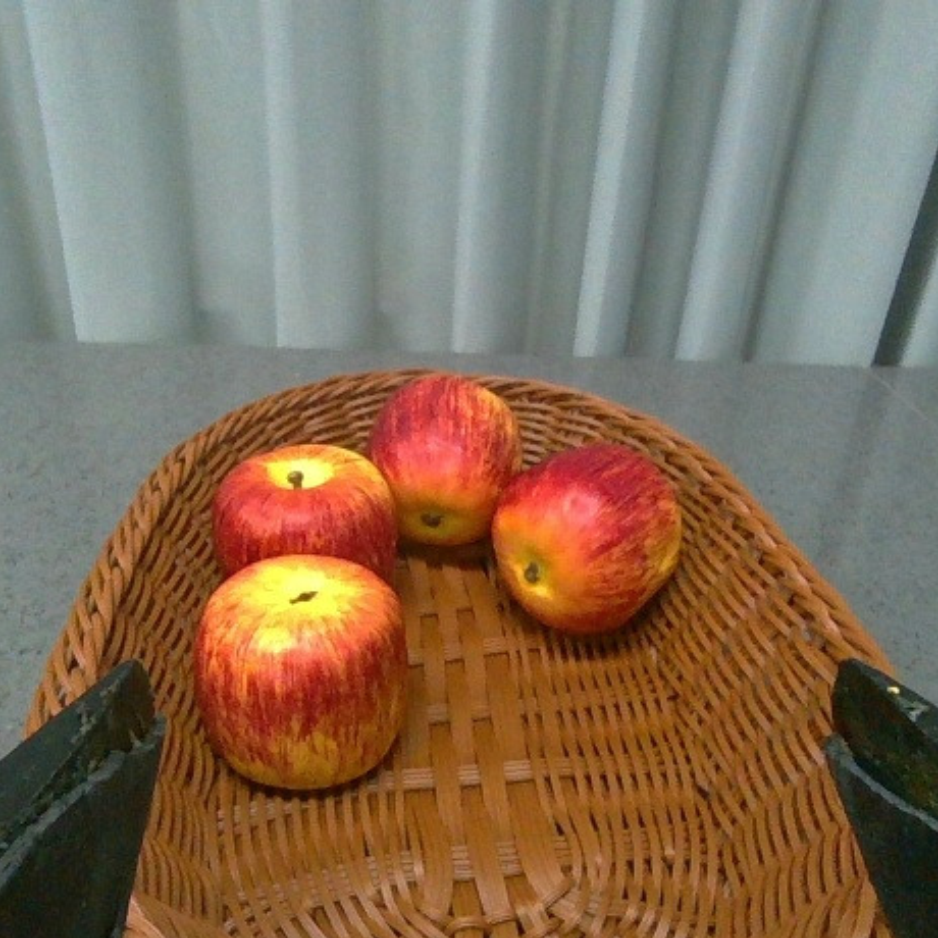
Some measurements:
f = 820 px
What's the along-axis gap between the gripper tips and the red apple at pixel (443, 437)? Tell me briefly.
23.3cm.
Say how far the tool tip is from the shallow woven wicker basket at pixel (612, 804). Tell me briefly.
18.1cm from the fingertips.
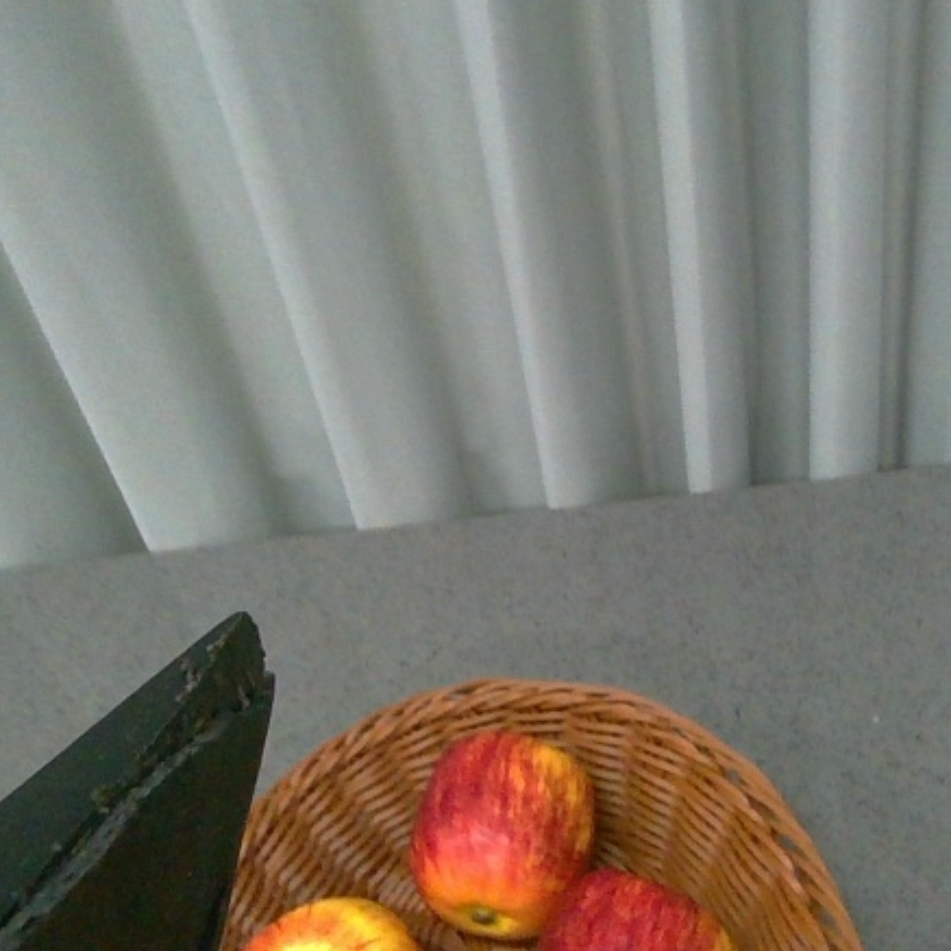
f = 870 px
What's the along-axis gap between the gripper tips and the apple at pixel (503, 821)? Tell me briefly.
12.4cm.
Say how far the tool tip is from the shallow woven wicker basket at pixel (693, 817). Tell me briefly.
27.4cm from the fingertips.
